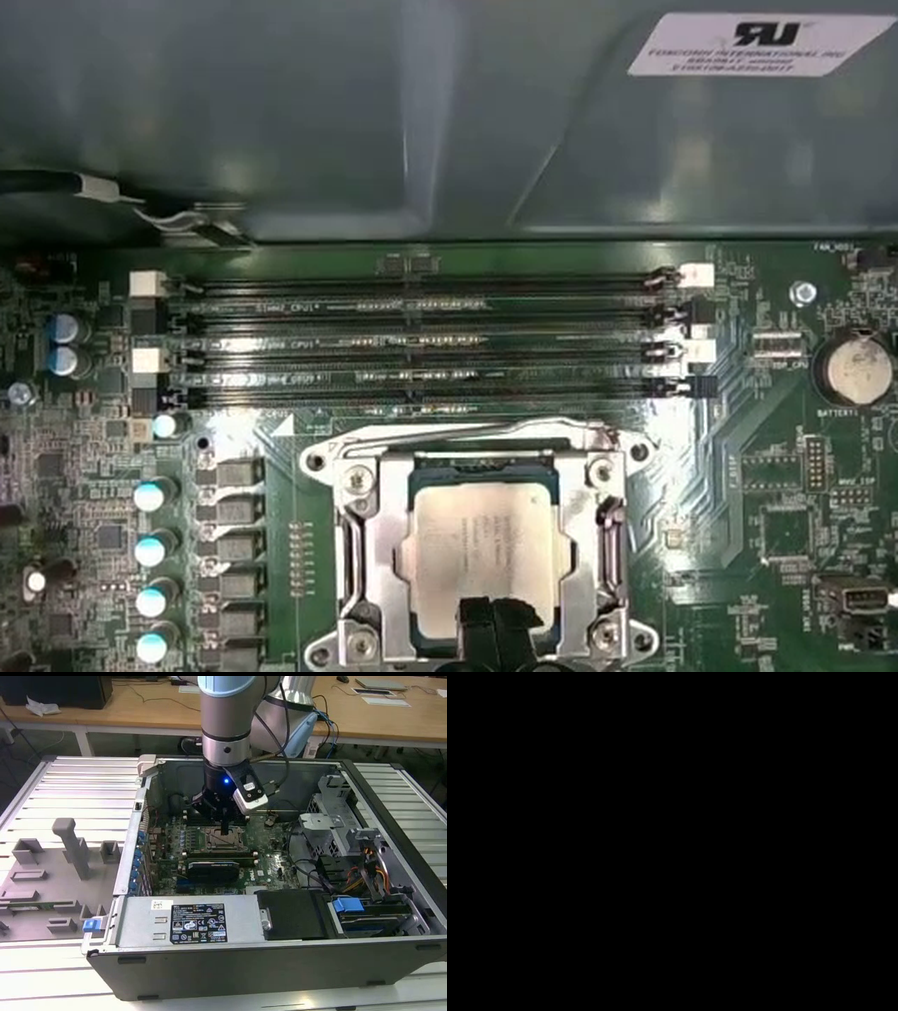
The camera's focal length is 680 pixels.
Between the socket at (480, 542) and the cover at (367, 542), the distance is 3.2 centimetres.
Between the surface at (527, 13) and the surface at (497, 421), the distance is 12.7 centimetres.
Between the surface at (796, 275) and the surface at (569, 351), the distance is 7.4 centimetres.
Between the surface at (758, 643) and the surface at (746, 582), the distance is 1.9 centimetres.
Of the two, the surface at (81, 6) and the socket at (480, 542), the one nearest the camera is the surface at (81, 6).
